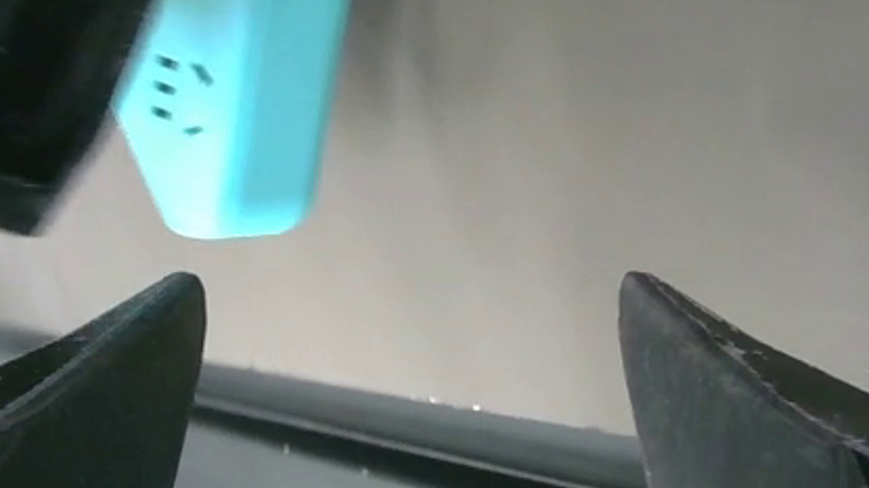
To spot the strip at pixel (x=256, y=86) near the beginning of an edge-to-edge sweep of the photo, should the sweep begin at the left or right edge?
left
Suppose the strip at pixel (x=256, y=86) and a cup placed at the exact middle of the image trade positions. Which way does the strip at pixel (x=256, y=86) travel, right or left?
right
